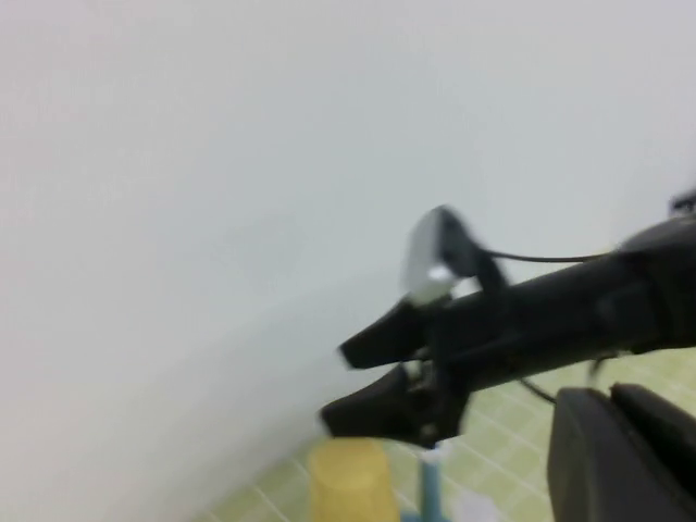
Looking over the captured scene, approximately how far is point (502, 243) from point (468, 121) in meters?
0.197

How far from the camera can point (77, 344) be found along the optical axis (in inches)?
18.60

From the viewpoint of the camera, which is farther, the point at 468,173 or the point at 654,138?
the point at 654,138

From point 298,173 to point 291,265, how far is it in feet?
0.282

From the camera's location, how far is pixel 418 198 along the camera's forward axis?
2.218 ft

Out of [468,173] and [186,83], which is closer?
[186,83]

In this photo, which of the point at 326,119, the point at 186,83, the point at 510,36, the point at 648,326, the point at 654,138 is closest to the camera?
the point at 648,326

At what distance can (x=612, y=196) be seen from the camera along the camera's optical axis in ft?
3.247

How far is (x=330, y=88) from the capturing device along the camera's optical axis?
54.3 centimetres

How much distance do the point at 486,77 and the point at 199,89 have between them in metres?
0.332

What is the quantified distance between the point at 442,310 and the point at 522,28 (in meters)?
0.419

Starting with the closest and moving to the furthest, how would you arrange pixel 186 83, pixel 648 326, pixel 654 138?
1. pixel 648 326
2. pixel 186 83
3. pixel 654 138

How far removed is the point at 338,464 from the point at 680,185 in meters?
0.938

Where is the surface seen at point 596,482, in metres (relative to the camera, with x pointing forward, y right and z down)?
(0.083, 0.031, 0.027)

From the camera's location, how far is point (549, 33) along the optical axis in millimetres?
725

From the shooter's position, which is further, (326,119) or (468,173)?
(468,173)

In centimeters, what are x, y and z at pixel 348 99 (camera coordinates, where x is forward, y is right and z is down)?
(56.1, -0.2, -14.3)

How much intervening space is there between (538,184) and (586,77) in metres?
0.138

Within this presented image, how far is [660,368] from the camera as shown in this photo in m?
0.764

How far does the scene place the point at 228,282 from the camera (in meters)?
0.546

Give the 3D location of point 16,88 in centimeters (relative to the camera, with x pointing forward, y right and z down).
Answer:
(38.6, -19.4, -10.4)

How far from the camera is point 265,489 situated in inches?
25.34

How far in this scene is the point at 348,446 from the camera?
0.482 meters
